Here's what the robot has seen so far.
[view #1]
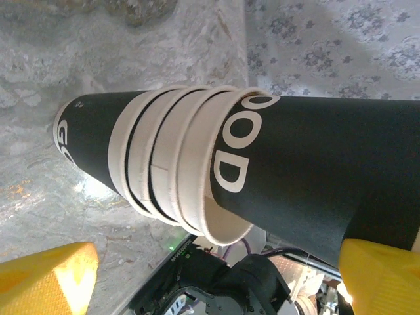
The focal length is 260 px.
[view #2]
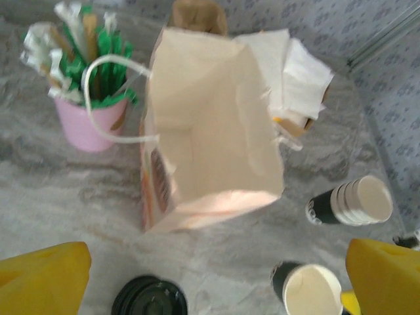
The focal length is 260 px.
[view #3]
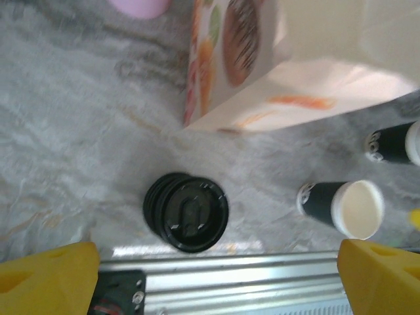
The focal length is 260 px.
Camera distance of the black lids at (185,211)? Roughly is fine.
308 mm

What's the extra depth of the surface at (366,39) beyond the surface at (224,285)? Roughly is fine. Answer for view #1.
75 mm

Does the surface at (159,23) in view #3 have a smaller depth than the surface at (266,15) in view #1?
Yes

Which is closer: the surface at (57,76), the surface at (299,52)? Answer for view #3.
The surface at (299,52)

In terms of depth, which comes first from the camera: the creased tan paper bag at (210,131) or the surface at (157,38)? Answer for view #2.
The creased tan paper bag at (210,131)

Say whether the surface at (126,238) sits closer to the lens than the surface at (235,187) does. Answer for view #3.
Yes

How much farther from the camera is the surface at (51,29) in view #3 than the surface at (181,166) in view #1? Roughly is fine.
228 mm

